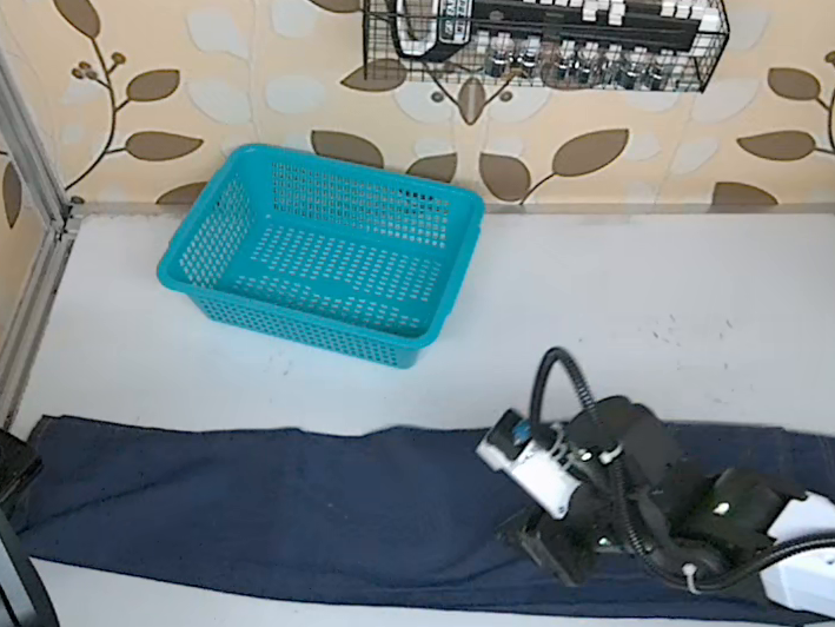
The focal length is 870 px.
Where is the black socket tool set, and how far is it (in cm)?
(543, 30), 86.0 cm
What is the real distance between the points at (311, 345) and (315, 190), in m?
0.227
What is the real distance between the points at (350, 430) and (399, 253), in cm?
29.0
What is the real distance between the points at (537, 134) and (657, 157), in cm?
17.5
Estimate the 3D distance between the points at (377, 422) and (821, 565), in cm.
55.3
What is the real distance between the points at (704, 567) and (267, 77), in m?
0.792
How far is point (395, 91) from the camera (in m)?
1.114
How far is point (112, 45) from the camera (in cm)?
106.9
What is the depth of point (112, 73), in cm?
109.0
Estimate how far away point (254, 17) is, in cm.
103.0
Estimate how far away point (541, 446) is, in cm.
70.5
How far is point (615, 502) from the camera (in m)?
0.653
